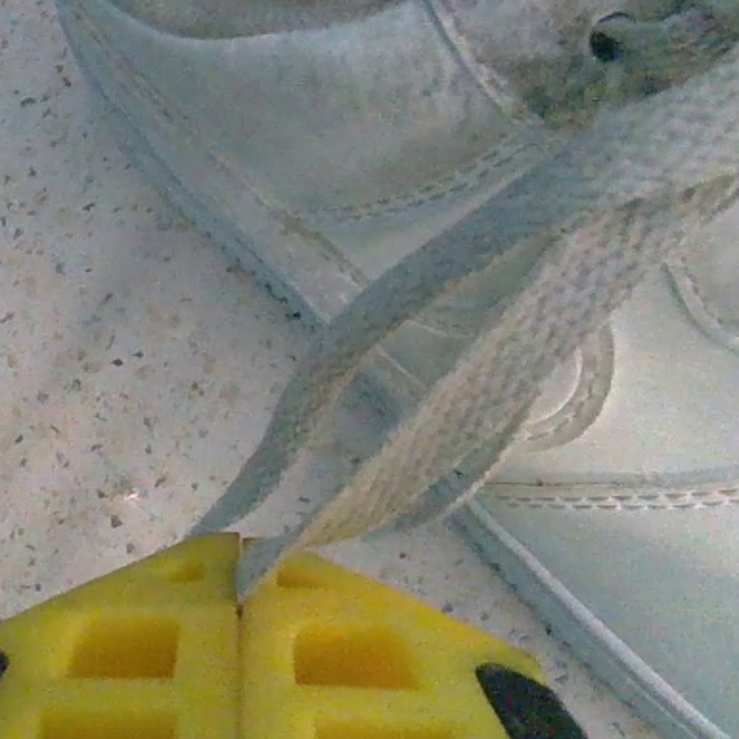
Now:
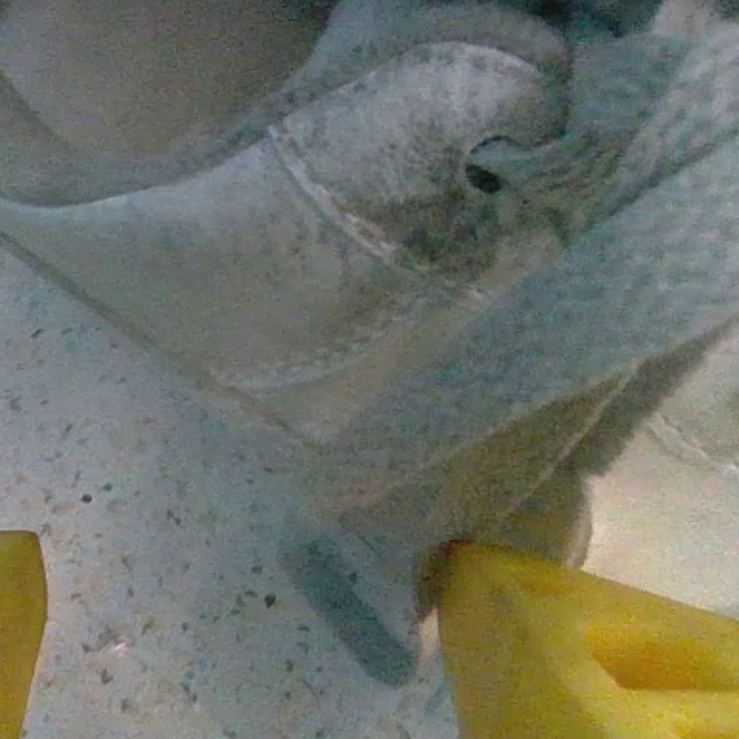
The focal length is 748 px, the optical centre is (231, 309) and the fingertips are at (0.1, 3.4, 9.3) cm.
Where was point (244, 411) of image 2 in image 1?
[320, 258]
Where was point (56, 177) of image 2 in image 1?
[211, 13]
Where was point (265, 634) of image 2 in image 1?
[263, 502]
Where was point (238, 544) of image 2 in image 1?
[254, 421]
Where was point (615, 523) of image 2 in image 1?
[628, 387]
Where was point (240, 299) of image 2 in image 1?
[357, 139]
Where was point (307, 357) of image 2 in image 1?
[402, 202]
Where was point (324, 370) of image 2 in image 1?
[413, 217]
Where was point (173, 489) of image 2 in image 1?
[200, 363]
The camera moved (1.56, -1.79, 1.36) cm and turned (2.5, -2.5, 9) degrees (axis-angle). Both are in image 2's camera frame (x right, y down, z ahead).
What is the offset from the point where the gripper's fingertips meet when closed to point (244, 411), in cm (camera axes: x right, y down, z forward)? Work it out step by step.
Match in image 1: (320, 258)
Lens distortion: small
Without the rotation = (320, 258) rotated by (-2.5, 2.5, -9) degrees = (346, 274)
Disparity in y = 274 - 411 = -137 px
Pixels from centre = 274 - 309 = -35 px
Depth = (focal length · move down - pixels from centre · move ahead) / disparity = (748 · (-1.79) - (-35) · 1.36) / (-137) = (-1338.92 - (-47.6)) / (-137) = -1291.32 / (-137) = 9.4 cm
Right of the camera = (x - centre x) · depth / focal length = (244 - 231) · 9.4 / 748 = 0.2 cm
Down from the camera = (y - centre y) · depth / focal length = (411 - 309) · 9.4 / 748 = 1.3 cm
Offset = (right, down, depth) - fingertips = (0.2, 1.3, 9.4) - (0.1, 3.4, 9.3) = (0.1, -2.1, 0.1) cm
Between the fingers? no
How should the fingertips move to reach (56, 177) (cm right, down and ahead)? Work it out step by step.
Match in image 1: (211, 13)
Lens distortion: small
Without the rotation = (211, 13) rotated by (-2.5, 2.5, -9) degrees = (201, 55)
Disparity in x = 201 - 56 = 145 px
Pixels from centre = 201 - 231 = -30 px
Depth = (focal length · move right - pixels from centre · move ahead) / disparity = (748 · 1.56 - (-30) · 1.36) / 145 = (1166.88 - (-40.8)) / 145 = 1207.68 / 145 = 8.3 cm
Right of the camera = (x - centre x) · depth / focal length = (56 - 231) · 8.3 / 748 = -1.9 cm
Down from the camera = (y - centre y) · depth / focal length = (177 - 309) · 8.3 / 748 = -1.5 cm
Offset = (right, down, depth) - fingertips = (-1.9, -1.5, 8.3) - (0.1, 3.4, 9.3) = (-2.0, -4.9, -1.0) cm
Between the fingers? no
